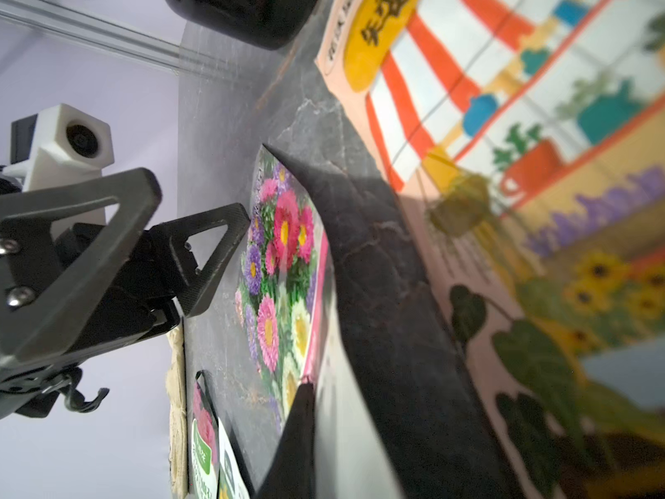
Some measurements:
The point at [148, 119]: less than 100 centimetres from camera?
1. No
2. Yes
2.
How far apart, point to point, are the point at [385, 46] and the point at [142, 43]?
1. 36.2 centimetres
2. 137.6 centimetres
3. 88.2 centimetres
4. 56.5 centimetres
4.
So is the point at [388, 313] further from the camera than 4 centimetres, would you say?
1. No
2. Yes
2.
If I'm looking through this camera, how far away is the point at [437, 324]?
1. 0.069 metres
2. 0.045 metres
1.
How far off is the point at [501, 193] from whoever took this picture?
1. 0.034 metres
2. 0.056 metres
2.
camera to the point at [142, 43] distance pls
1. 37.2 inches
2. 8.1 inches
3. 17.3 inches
3.
